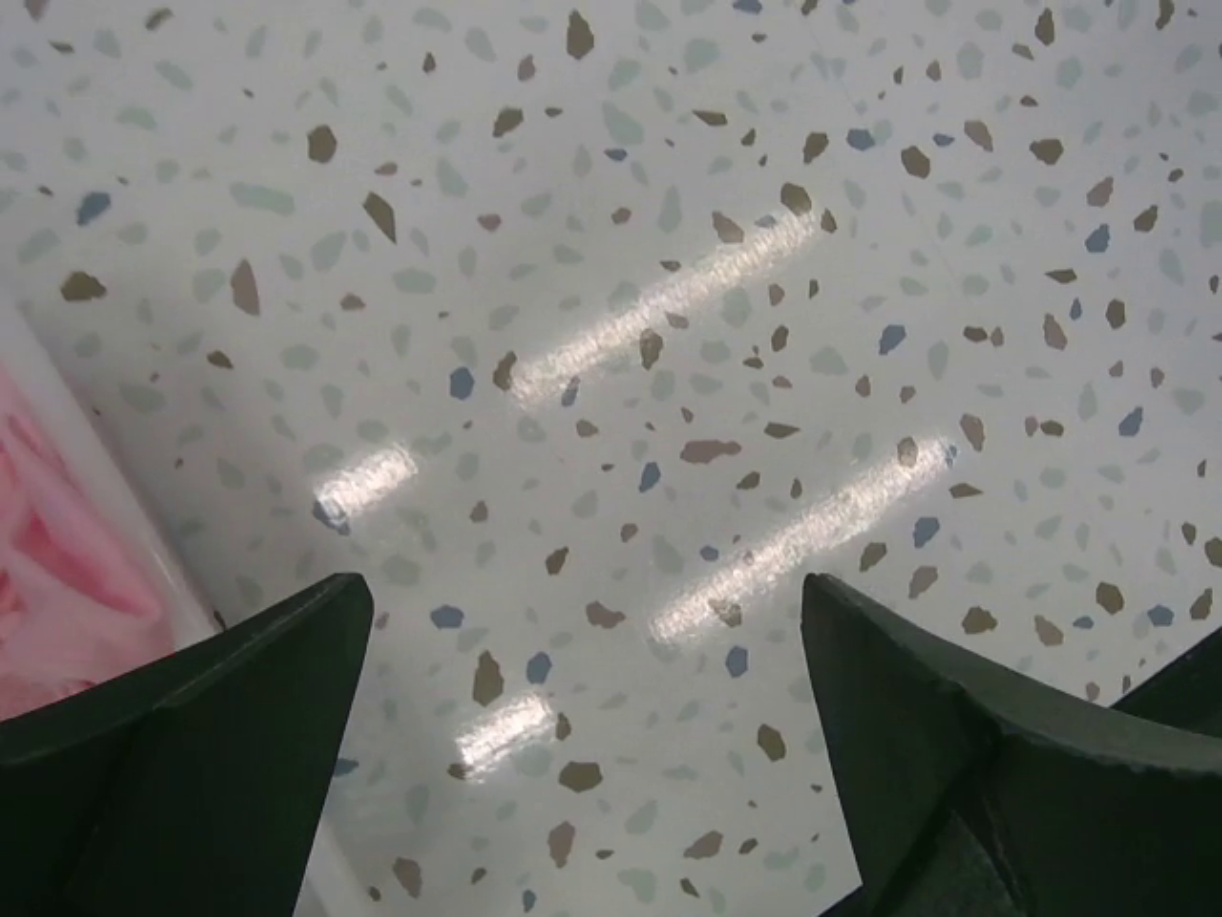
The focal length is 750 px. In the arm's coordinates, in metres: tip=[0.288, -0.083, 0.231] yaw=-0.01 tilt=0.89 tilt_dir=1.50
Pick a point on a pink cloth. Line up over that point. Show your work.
Pink cloth: at (83, 616)
Spot straight below the gripper: (564, 533)
Error right in the image ≈ -0.152 m
Error up in the image ≈ -0.020 m
Image right, in the arm's axes = (cos(yaw), sin(yaw)) = (cos(-0.01), sin(-0.01)) = (1.000, -0.010)
Image up, in the arm's axes = (-sin(yaw), cos(yaw)) = (0.010, 1.000)
Move = error right · image right + error up · image up = -0.152 · (1.000, -0.010) + (-0.020) · (0.010, 1.000) = (-0.152, -0.018) m
Target = tip + move = (0.288, -0.083) + (-0.152, -0.018) = (0.136, -0.101) m
Length of the move = √((-0.152)² + (-0.018)²) = 0.153 m
Lined up already (within 0.02 m)? 0.153 ≥ 0.02, so no
